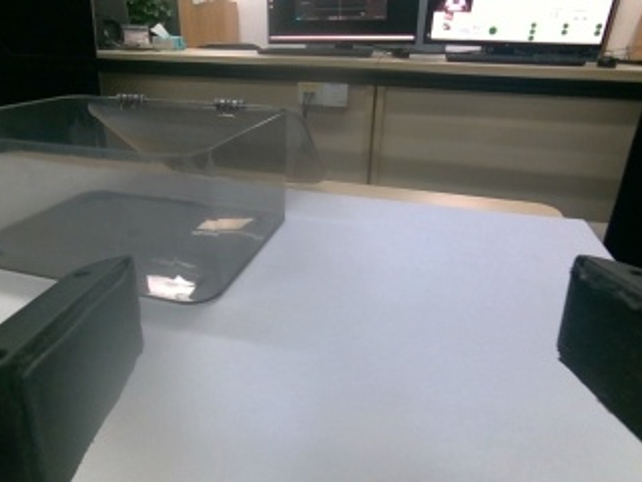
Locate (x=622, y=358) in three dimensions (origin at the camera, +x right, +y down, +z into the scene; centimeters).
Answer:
(5.1, 2.0, 7.5)

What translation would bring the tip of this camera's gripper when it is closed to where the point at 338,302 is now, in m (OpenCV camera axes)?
(0.005, 0.033, 0.168)

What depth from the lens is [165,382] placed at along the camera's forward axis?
0.706 ft

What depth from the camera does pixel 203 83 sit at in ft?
5.079

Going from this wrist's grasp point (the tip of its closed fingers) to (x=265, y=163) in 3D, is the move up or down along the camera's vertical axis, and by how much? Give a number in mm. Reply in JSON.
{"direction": "up", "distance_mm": 64}

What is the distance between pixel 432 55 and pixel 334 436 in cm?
167.0

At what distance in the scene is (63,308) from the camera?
0.222 ft

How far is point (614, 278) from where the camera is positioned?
0.257 feet

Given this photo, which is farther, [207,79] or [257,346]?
[207,79]

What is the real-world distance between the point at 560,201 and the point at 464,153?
0.366 metres

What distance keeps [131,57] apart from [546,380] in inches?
53.09

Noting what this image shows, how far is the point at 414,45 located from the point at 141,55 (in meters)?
0.990

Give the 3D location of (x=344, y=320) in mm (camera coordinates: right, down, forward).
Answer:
(14, 48, 264)

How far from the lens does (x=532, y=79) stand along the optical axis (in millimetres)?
1022

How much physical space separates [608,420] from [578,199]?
1.496 metres

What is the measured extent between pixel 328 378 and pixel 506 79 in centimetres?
102.5

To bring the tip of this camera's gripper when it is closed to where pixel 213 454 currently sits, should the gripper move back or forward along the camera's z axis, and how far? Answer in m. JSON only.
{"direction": "forward", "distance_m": 0.068}

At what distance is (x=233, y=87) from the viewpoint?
153.1 cm

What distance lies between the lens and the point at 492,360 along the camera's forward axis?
23.4cm

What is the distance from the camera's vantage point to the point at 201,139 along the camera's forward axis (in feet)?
1.338

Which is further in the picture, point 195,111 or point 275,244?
point 195,111

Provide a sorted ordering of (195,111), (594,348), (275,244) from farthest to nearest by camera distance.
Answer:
(195,111) → (275,244) → (594,348)

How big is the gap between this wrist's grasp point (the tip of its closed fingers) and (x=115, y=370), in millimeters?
58

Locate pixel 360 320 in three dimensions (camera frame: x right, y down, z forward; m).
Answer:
(0.023, 0.048, 0.264)

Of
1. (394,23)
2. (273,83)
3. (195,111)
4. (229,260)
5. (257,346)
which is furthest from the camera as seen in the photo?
(394,23)

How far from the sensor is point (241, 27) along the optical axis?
4.016 metres

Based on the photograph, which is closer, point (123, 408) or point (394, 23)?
point (123, 408)
